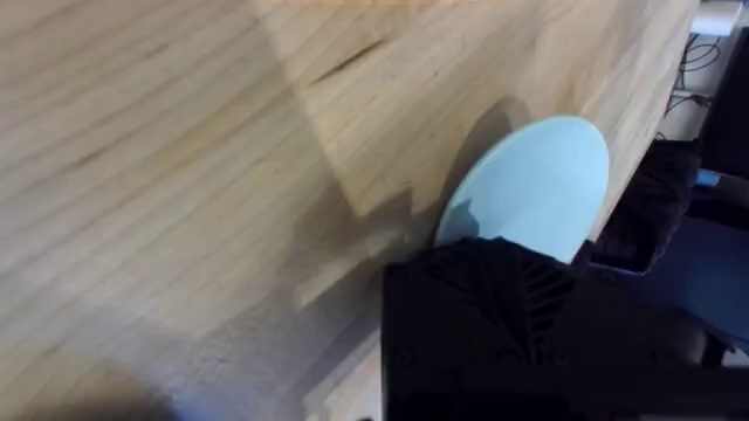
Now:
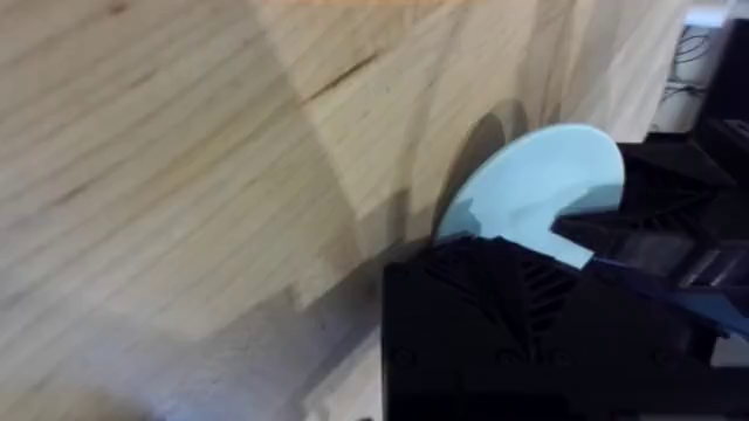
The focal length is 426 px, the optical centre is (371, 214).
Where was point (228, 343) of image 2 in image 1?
[235, 322]
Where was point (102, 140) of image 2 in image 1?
[116, 109]
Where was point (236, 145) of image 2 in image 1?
[246, 122]
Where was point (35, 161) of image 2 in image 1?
[53, 125]
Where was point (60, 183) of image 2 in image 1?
[75, 148]
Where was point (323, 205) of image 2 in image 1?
[330, 188]
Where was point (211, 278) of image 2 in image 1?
[219, 255]
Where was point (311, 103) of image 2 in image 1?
[319, 84]
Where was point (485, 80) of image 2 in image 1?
[490, 72]
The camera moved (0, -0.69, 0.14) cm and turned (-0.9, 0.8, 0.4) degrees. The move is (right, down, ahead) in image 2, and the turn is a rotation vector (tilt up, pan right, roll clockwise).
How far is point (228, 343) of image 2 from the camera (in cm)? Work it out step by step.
Same point in image 1: (235, 322)
Lens distortion: small
With the camera's turn undone = (235, 322) rotated by (0.9, -0.8, -0.4) degrees = (230, 316)
Disparity in y = 316 - 343 = -27 px
Pixels from centre = 316 - 214 = 102 px
Depth = (focal length * move down - pixels from centre * move ahead) / disparity = (426 * (-0.69) - 102 * 0.14) / (-27) = (-293.94 - 14.28) / (-27) = -308.22 / (-27) = 11.4 cm
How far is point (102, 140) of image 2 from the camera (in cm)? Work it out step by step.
Same point in image 1: (116, 109)
Lens distortion: small
With the camera's turn undone = (116, 109) rotated by (0.9, -0.8, -0.4) degrees = (106, 103)
Disparity in y = 103 - 140 = -37 px
Pixels from centre = 103 - 214 = -111 px
Depth = (focal length * move down - pixels from centre * move ahead) / disparity = (426 * (-0.69) - (-111) * 0.14) / (-37) = (-293.94 - (-15.54)) / (-37) = -278.4 / (-37) = 7.5 cm
